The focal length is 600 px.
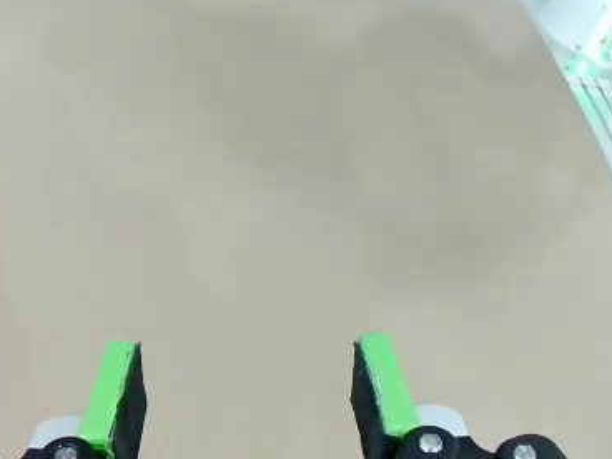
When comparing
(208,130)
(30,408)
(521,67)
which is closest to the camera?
(30,408)

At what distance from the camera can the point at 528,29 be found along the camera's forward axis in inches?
23.55

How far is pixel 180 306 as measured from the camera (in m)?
0.355

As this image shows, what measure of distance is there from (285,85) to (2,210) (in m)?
0.245

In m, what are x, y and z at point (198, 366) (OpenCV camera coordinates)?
(-0.060, 0.078, 0.333)

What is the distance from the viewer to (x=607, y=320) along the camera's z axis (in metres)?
0.387

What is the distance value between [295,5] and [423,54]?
0.134 meters

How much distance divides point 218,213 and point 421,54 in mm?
265

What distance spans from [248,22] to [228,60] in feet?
0.207

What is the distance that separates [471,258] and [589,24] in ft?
1.889

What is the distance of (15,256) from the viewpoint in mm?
357

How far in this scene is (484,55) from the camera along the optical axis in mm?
553

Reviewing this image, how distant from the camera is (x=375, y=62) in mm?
522

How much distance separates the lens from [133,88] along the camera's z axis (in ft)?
1.524

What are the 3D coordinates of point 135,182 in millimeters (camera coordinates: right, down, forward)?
(-118, -33, 407)

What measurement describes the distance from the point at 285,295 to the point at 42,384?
15.5 cm

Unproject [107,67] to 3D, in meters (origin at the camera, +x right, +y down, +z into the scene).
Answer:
(-0.166, -0.137, 0.477)

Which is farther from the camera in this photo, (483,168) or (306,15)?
(306,15)

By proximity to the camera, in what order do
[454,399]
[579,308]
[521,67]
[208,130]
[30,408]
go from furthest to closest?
[521,67]
[208,130]
[579,308]
[454,399]
[30,408]

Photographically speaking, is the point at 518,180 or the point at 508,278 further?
the point at 518,180

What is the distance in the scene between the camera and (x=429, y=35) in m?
0.562

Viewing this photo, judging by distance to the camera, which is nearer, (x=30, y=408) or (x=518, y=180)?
(x=30, y=408)

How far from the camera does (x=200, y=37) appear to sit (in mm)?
516
